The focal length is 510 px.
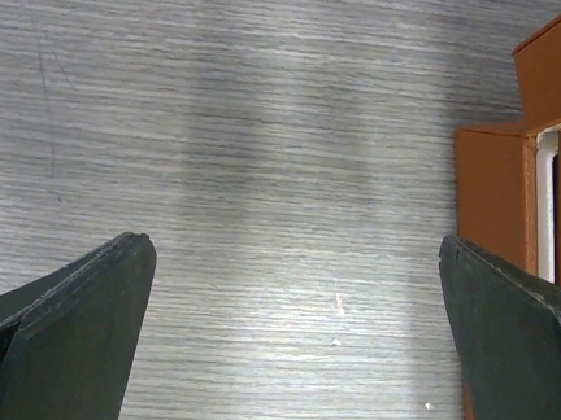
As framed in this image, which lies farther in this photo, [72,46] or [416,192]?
[416,192]

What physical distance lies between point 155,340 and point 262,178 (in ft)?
0.275

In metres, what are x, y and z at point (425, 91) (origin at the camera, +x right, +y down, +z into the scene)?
(0.061, -0.050, 0.209)

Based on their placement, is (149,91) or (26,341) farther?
(149,91)

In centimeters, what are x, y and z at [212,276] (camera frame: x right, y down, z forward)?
(-2.9, 2.8, 22.0)

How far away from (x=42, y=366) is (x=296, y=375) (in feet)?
0.512

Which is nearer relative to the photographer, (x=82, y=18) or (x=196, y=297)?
(x=82, y=18)

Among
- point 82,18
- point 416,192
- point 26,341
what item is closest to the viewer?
point 26,341

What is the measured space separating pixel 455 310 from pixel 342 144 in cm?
9.7

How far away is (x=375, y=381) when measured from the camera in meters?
0.234

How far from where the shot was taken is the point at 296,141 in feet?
0.690

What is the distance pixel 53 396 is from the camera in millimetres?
94

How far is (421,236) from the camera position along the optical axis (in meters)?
0.222

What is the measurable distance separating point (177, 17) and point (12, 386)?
155 mm

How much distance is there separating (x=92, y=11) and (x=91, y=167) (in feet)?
0.200

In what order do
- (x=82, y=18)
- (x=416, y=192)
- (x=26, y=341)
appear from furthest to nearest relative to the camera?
(x=416, y=192)
(x=82, y=18)
(x=26, y=341)

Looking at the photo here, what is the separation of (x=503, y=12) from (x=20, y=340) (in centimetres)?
20.9

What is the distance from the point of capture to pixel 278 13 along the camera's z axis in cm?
19.9

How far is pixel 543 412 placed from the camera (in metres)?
0.086

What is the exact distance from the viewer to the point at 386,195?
0.217 m

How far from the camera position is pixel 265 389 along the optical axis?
232 millimetres

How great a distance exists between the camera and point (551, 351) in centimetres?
8.3

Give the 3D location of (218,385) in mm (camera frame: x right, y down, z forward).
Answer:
(-27, 77, 230)
